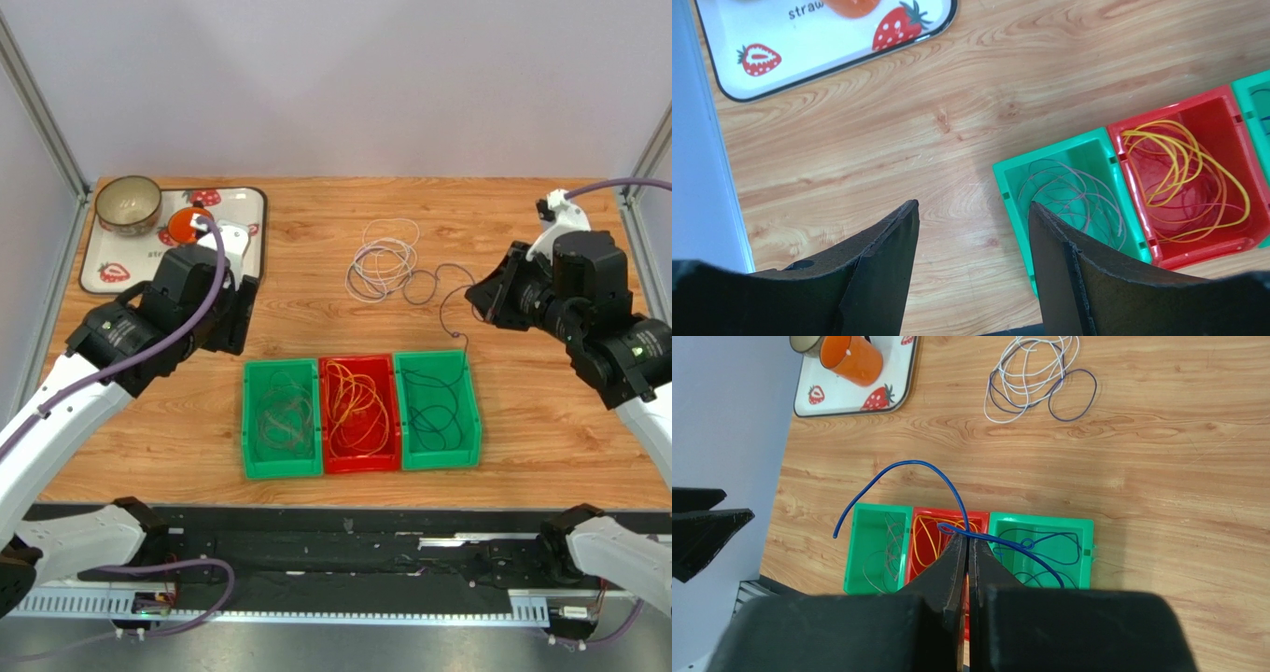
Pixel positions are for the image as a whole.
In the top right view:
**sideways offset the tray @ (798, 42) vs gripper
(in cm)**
It's 24.9 cm left.

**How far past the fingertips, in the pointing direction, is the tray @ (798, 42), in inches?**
Around 12.8 in to go.

